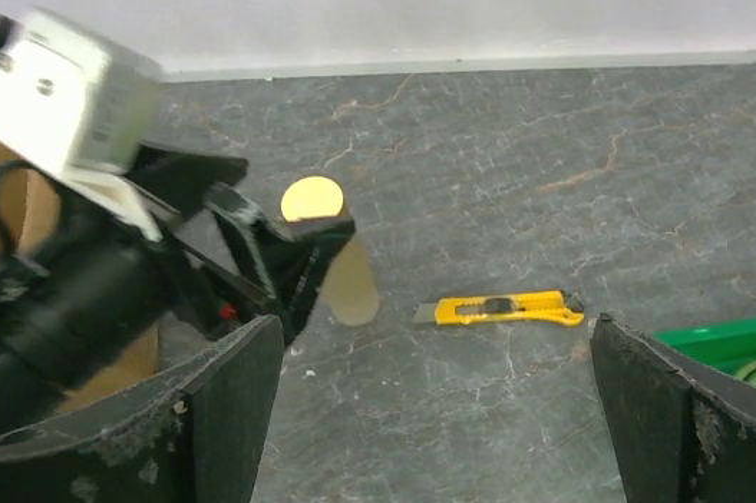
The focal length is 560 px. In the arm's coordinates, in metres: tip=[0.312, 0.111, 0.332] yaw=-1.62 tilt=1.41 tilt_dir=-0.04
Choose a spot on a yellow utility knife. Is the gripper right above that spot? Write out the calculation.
Yellow utility knife: at (542, 305)
Going straight down, the gripper lands at: (465, 495)
Offset right in the image ≈ 0.073 m
Offset up in the image ≈ 0.152 m
Image right, in the arm's axes = (cos(yaw), sin(yaw)) = (cos(-1.62), sin(-1.62)) = (-0.049, -0.999)
Image up, in the arm's axes = (-sin(yaw), cos(yaw)) = (0.999, -0.049)
Move = offset right × image right + offset up × image up = 0.073 × (-0.049, -0.999) + 0.152 × (0.999, -0.049) = (0.148, -0.080) m
New position = tip + move = (0.312, 0.111) + (0.148, -0.080) = (0.460, 0.031) m
Distance to move = √(0.148² + (-0.080)²) = 0.168 m
Lined up (within 0.02 m)? 0.168 ≥ 0.02, so no
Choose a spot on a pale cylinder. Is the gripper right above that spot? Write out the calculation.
Pale cylinder: at (349, 291)
Going straight down, the gripper lands at: (465, 495)
Offset right in the image ≈ -0.084 m
Offset up in the image ≈ 0.142 m
Image right, in the arm's axes = (cos(yaw), sin(yaw)) = (cos(-1.62), sin(-1.62)) = (-0.049, -0.999)
Image up, in the arm's axes = (-sin(yaw), cos(yaw)) = (0.999, -0.049)
Move = offset right × image right + offset up × image up = -0.084 × (-0.049, -0.999) + 0.142 × (0.999, -0.049) = (0.146, 0.077) m
New position = tip + move = (0.312, 0.111) + (0.146, 0.077) = (0.458, 0.188) m
Distance to move = √(0.146² + 0.077²) = 0.165 m
Lined up (within 0.02 m)? 0.165 ≥ 0.02, so no
